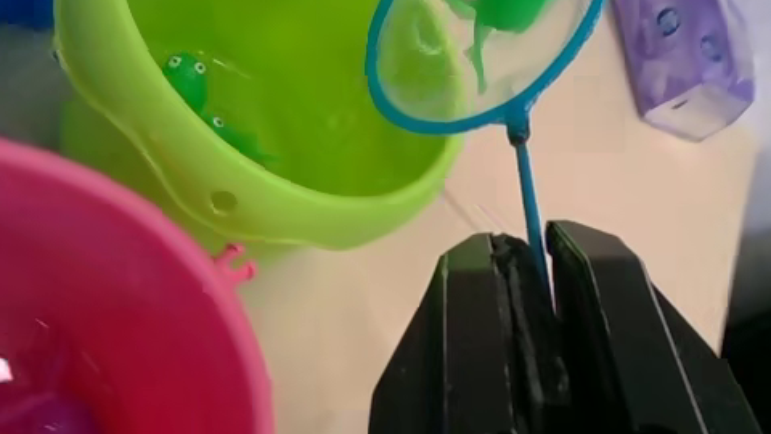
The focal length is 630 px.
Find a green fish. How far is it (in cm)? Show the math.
Pixel: (183, 71)
Endpoints: (169, 58), (206, 94)
Span in the image = √((206 - 169)² + (94 - 58)²) = 52 px
Actual span ≈ 1.5 cm
Distance from the camera = focal length · actual span / span in the image = 630 · 1.5 / 52 = 18.2 cm
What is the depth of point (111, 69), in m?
0.140
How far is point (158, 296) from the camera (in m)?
0.139
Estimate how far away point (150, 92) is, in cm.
14.2
